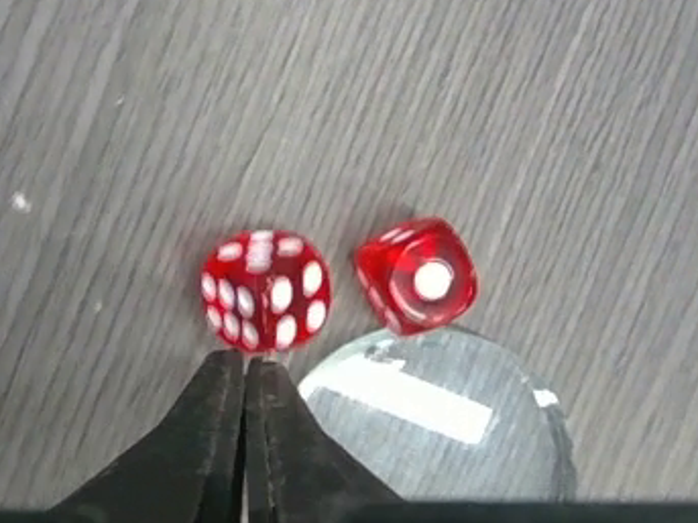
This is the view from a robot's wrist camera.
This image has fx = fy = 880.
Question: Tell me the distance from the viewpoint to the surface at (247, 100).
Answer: about 16.9 cm

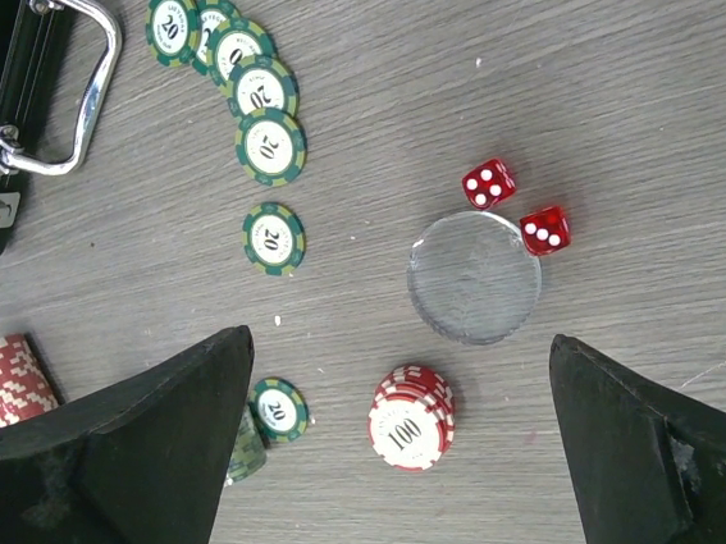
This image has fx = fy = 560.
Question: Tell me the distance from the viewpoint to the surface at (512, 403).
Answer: about 26.6 cm

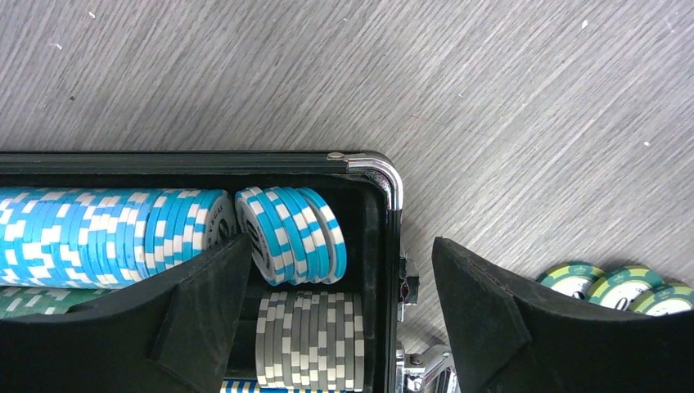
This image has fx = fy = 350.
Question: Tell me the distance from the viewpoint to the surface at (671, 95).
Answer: about 14.3 cm

